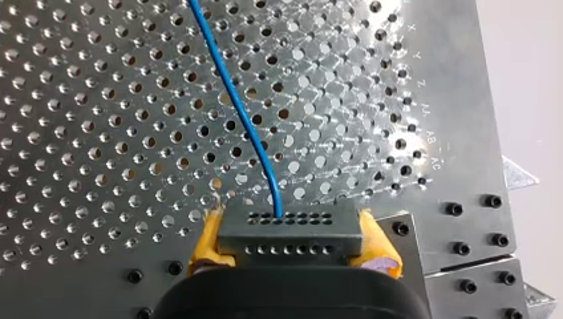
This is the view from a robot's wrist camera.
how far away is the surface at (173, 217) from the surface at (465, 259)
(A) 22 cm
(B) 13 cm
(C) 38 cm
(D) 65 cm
A
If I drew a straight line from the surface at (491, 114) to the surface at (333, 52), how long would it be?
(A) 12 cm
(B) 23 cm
A
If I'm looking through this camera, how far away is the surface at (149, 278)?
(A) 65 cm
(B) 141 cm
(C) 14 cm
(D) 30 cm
D
